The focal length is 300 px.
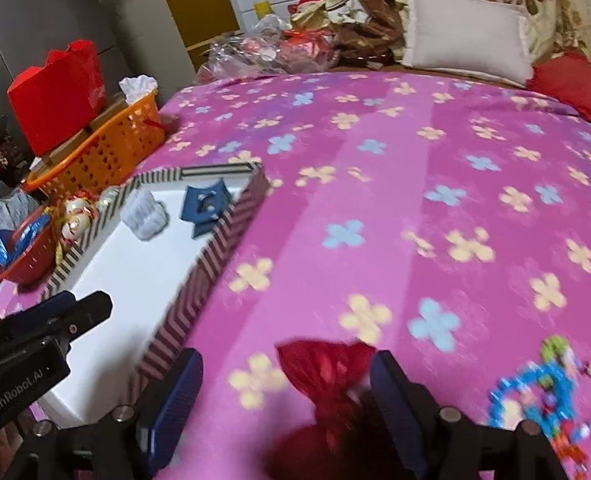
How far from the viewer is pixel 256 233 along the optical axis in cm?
30.1

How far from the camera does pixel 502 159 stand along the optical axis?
1.022 feet

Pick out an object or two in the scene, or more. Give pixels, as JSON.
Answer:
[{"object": "red mesh pouch", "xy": [329, 389]}]

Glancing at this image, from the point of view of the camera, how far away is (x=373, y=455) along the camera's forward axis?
0.123 m

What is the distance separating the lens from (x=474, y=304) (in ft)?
0.644

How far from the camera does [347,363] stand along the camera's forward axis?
16.8 cm

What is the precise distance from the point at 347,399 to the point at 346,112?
44.4 centimetres

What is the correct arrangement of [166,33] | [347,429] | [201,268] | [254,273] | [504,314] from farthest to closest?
[166,33] → [254,273] → [201,268] → [504,314] → [347,429]

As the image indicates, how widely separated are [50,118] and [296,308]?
52.4 cm

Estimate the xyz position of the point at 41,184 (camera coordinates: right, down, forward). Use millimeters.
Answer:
(-429, -112, 366)

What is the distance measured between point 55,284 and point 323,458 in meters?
0.367

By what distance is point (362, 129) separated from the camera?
1.330 ft

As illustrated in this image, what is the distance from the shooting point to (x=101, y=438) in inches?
2.09

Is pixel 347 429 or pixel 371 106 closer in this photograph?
pixel 347 429

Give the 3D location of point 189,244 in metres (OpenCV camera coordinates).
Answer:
(-0.115, 0.003, 0.313)

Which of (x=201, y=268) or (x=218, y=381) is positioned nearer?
(x=218, y=381)

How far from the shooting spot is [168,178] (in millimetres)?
393

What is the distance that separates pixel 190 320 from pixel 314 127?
13.36 inches
